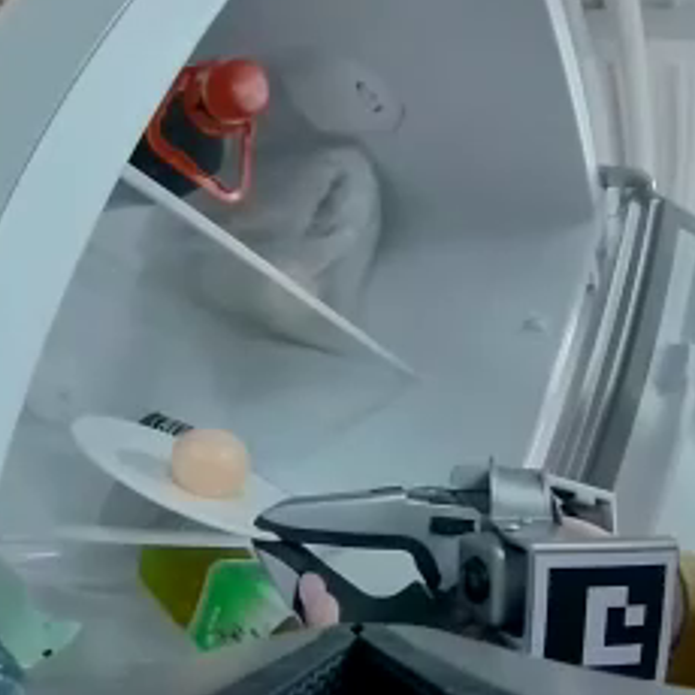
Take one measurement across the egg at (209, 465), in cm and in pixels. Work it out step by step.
Real span ≈ 4.6 cm
Edges: (170, 465), (249, 465)
Span in the image = 249 - 170 = 79 px
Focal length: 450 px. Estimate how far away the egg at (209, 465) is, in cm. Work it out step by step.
Distance = focal length · real span / span in the image = 450 · 4.6 / 79 = 26.2 cm
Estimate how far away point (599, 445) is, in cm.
39.5
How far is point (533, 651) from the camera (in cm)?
13.6
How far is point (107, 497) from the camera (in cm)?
52.6
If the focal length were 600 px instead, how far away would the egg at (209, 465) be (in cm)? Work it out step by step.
Distance = focal length · real span / span in the image = 600 · 4.6 / 79 = 34.9 cm
